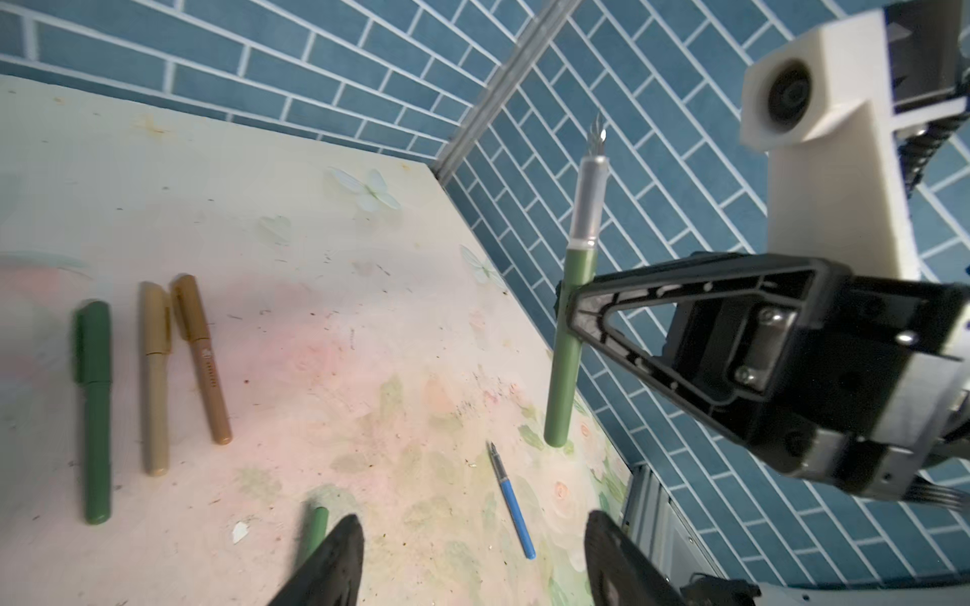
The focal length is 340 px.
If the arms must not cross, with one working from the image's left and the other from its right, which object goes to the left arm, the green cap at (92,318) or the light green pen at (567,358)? the green cap
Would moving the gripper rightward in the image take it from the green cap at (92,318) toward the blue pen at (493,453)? yes
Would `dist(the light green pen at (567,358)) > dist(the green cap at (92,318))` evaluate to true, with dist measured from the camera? no
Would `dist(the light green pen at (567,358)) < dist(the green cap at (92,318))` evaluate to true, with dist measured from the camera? yes
